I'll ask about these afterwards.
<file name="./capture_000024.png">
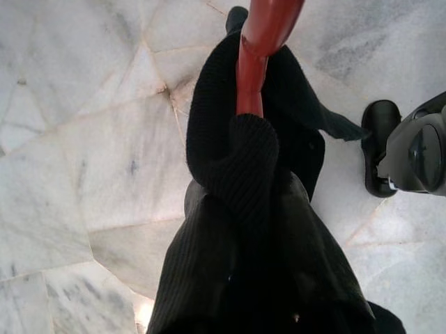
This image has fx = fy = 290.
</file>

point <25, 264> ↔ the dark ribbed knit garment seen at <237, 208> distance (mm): 1091
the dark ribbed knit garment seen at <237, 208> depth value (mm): 62
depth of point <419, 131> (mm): 284
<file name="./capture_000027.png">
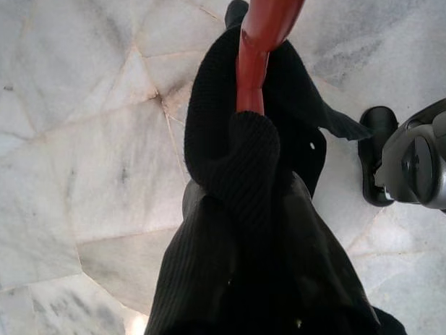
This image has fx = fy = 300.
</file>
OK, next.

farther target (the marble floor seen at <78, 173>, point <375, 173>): marble floor seen at <78, 173>
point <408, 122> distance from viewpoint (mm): 325
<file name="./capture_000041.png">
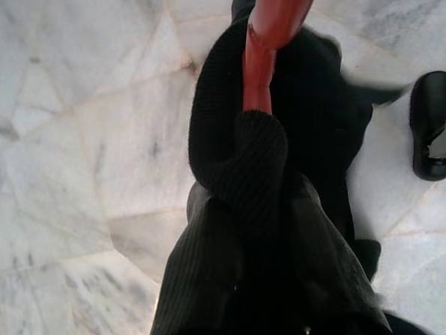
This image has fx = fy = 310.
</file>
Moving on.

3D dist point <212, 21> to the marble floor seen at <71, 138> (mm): 483
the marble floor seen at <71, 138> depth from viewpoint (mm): 825
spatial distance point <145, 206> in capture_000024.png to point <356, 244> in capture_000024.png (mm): 519
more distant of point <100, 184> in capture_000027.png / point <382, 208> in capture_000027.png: point <100, 184> in capture_000027.png
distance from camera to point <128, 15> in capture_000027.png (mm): 680
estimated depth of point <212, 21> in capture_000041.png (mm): 638
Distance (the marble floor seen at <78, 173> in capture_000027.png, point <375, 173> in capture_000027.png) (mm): 706
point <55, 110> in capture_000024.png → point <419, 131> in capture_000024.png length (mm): 843
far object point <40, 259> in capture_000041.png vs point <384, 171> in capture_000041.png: point <40, 259> in capture_000041.png
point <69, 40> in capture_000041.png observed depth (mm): 771
